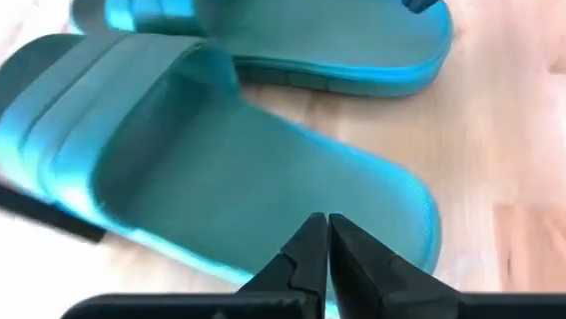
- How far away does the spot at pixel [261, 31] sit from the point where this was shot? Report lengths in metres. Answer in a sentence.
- Its depth is about 0.218 meters.
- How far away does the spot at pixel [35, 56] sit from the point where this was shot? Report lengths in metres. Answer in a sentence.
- Its depth is about 0.165 meters.
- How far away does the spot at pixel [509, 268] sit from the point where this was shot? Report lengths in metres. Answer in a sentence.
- Its depth is about 0.158 meters.
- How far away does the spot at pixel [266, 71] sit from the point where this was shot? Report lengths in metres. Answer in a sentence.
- Its depth is about 0.207 meters.
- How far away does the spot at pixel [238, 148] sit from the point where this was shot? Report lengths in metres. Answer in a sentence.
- Its depth is about 0.180 meters.
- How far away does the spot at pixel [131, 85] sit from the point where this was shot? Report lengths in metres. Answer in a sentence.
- Its depth is about 0.148 meters.
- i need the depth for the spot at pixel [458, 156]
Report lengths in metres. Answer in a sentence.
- That's 0.187 meters.
